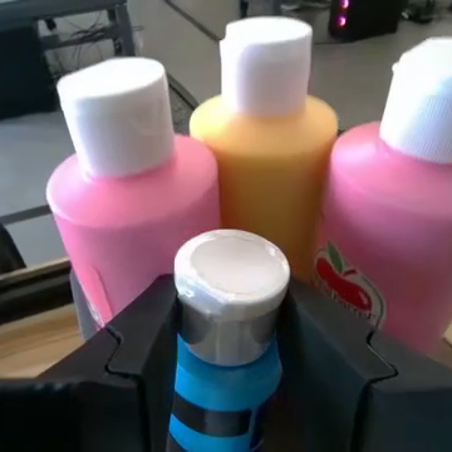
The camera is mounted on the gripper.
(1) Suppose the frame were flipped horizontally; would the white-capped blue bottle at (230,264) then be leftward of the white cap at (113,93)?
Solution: yes
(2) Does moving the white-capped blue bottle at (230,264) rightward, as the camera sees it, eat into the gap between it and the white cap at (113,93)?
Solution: no
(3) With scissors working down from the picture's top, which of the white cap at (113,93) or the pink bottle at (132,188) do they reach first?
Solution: the white cap
